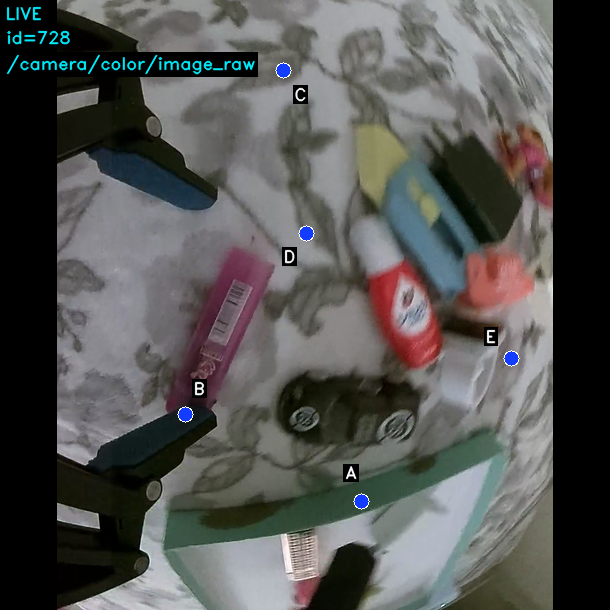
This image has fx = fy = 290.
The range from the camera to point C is 11.2cm.
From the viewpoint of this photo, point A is 13.3cm away.
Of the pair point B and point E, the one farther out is point E.
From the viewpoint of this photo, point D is 12.5cm away.
